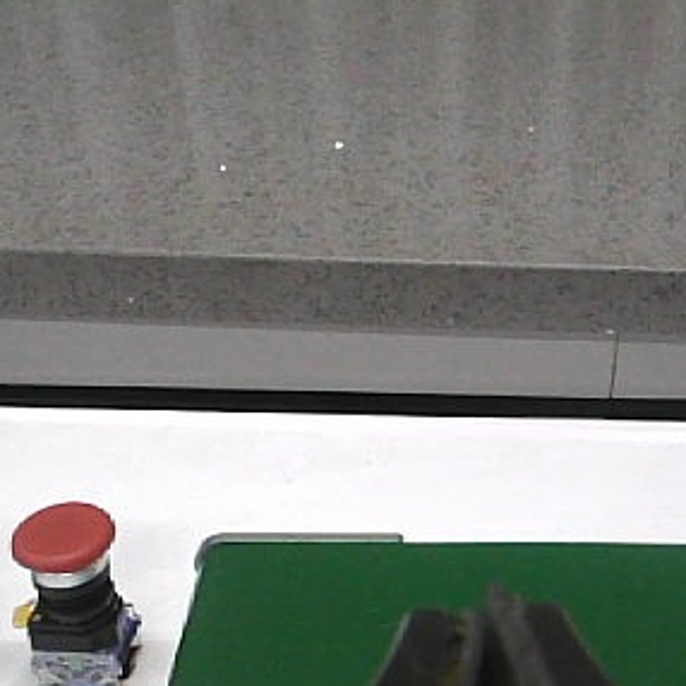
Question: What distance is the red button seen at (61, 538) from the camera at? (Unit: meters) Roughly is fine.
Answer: approx. 0.45 m

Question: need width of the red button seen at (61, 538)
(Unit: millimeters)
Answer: approx. 37 mm

